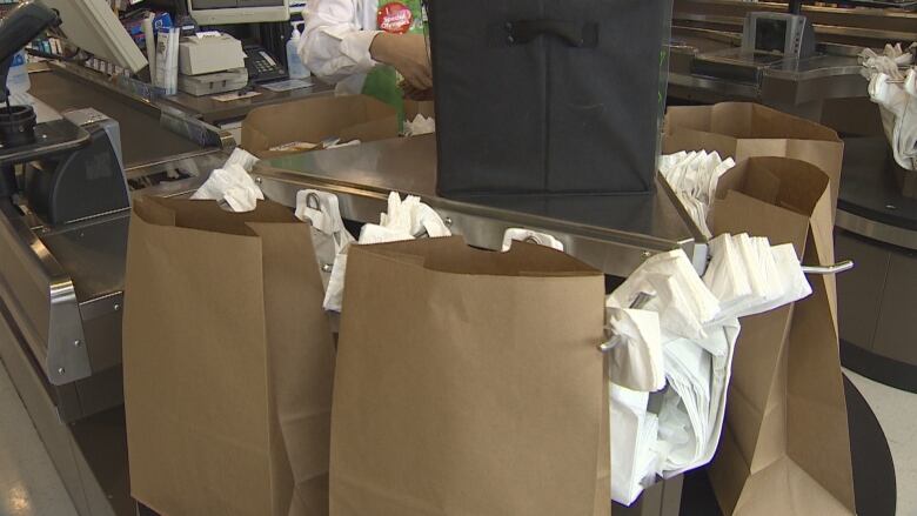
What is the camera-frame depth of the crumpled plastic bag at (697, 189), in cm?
116.0
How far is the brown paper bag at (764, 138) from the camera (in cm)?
130.7
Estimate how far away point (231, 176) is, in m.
1.194
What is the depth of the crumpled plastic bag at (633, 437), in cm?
86.2
